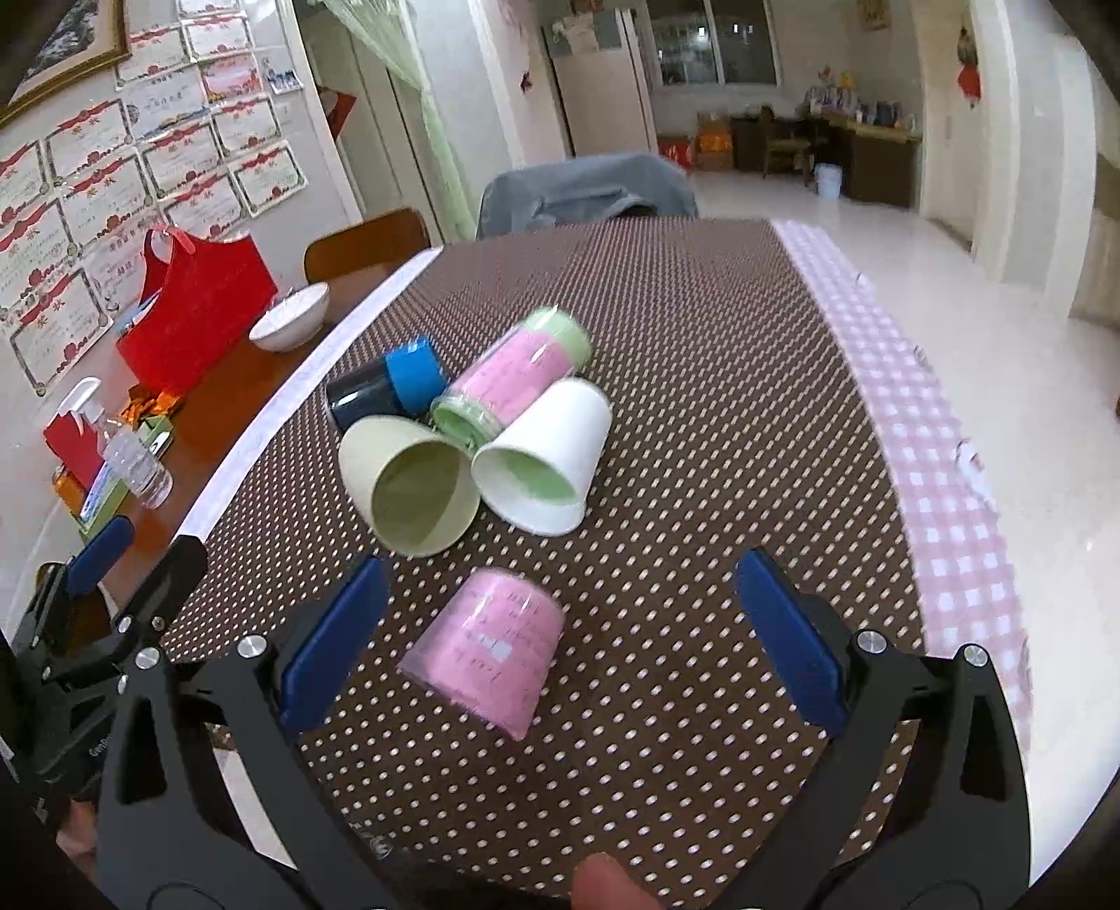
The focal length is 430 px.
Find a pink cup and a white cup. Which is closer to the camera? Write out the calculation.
Pink cup: pixel (488, 649), depth ≈ 17.1 cm
White cup: pixel (534, 475), depth ≈ 29.3 cm
Compare the depths: 17.1 < 29.3
Answer: pink cup
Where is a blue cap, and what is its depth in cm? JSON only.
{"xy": [418, 380], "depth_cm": 35.4}
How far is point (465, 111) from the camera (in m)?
1.821
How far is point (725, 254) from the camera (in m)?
0.522
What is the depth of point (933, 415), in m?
0.261
